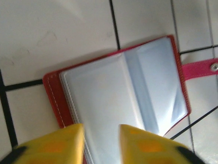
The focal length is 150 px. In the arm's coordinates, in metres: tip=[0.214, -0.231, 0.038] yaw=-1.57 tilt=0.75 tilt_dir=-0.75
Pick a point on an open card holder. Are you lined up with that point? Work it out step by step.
Open card holder: pixel (128, 88)
Going straight down, the gripper lands at: (86, 124)
Offset right in the image ≈ 0.039 m
Offset up in the image ≈ 0.027 m
Image right, in the arm's axes = (cos(yaw), sin(yaw)) = (cos(-1.57), sin(-1.57)) = (0.001, -1.000)
Image up, in the arm's axes = (-sin(yaw), cos(yaw)) = (1.000, 0.001)
Move = offset right · image right + offset up · image up = 0.039 · (0.001, -1.000) + 0.027 · (1.000, 0.001) = (0.027, -0.039) m
New position = tip + move = (0.214, -0.231) + (0.027, -0.039) = (0.241, -0.270) m
Distance to move = √(0.027² + (-0.039)²) = 0.047 m
Lined up (within 0.02 m)? 0.047 ≥ 0.02, so no
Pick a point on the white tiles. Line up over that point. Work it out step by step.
White tiles: pixel (47, 32)
Going straight down, the gripper lands at: (86, 124)
Offset right in the image ≈ -0.029 m
Offset up in the image ≈ 0.067 m
Image right, in the arm's axes = (cos(yaw), sin(yaw)) = (cos(-1.57), sin(-1.57)) = (0.001, -1.000)
Image up, in the arm's axes = (-sin(yaw), cos(yaw)) = (1.000, 0.001)
Move = offset right · image right + offset up · image up = -0.029 · (0.001, -1.000) + 0.067 · (1.000, 0.001) = (0.067, 0.029) m
New position = tip + move = (0.214, -0.231) + (0.067, 0.029) = (0.281, -0.202) m
Distance to move = √(0.067² + 0.029²) = 0.073 m
Lined up to begin with (within 0.02 m)? 0.073 ≥ 0.02, so no
